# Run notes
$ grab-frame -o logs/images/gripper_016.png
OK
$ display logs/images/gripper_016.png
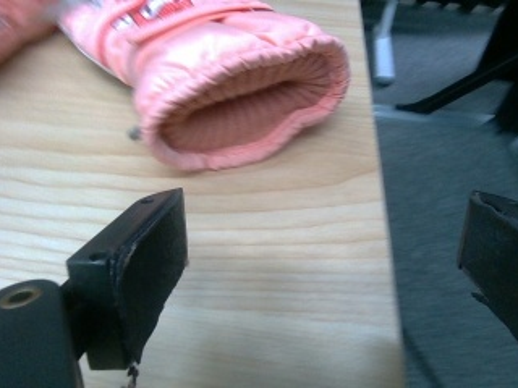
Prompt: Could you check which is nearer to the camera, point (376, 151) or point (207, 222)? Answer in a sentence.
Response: Point (207, 222) is in front.

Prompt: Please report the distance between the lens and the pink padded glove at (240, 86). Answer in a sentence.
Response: I'd estimate 6 inches.

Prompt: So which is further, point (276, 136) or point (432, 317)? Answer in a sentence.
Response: Point (432, 317) lies farther out.

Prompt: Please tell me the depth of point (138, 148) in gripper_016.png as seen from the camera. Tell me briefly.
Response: Looks like 7 inches.

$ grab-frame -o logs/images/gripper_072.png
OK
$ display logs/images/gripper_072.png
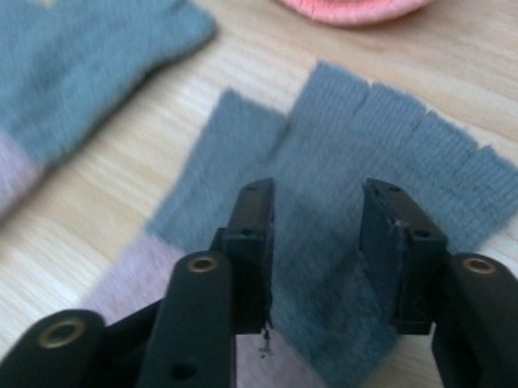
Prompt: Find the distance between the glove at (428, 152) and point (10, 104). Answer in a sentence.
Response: It comes to 7 inches.

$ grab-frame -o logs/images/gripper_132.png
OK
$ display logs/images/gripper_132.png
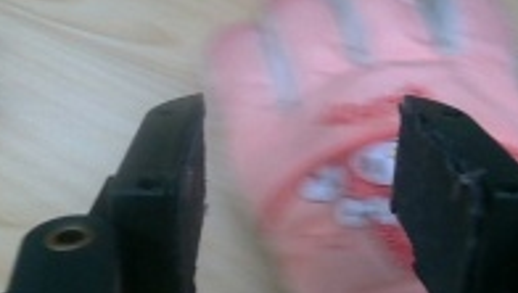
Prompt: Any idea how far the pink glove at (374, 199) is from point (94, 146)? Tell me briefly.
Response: Estimated: 4 inches.

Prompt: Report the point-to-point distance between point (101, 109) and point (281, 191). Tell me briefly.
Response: Roughly 3 inches in a straight line.

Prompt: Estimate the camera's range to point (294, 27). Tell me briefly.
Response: Around 8 inches.

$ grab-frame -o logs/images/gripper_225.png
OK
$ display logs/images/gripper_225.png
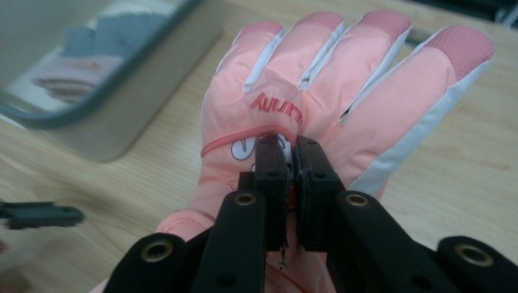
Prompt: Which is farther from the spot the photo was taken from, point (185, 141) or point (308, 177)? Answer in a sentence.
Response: That's point (185, 141).

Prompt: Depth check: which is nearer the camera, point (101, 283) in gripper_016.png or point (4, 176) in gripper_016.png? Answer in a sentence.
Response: It's point (101, 283) in gripper_016.png.

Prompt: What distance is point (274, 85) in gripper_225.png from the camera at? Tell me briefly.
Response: Maybe 5 inches.

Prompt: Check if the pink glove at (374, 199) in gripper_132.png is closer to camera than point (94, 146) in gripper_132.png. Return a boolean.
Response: True

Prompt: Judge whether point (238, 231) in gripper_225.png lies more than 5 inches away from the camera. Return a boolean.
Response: False

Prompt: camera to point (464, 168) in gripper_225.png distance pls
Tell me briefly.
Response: Around 11 inches.

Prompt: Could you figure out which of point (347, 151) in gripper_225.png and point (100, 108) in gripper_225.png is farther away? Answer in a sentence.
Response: Point (100, 108) in gripper_225.png is the farther one.

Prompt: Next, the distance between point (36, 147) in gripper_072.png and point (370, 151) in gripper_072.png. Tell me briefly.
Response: ~5 inches

